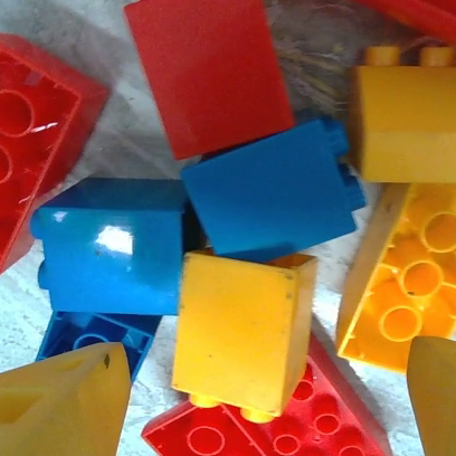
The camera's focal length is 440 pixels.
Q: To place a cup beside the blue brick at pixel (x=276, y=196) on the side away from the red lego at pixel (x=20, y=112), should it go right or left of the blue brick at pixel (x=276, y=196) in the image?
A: right
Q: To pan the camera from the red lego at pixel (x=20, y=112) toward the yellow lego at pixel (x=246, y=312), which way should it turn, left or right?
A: right
